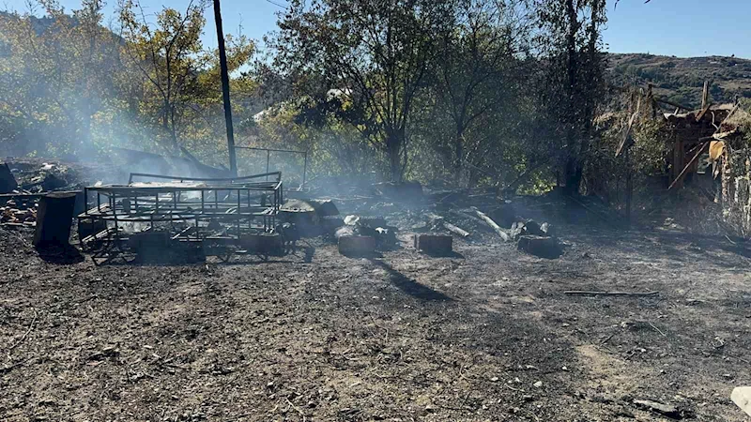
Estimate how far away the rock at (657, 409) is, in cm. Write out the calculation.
Edges: (633, 400), (683, 415)
Actual span: about 39.8 cm
Span in pixels = sqrt((683 - 633)^2 + (415 - 400)^2) = 52 px
Focal length: about 510 px
Depth = focal length * actual span / span in pixels = 510 * 39.8 / 52 = 390.3 cm
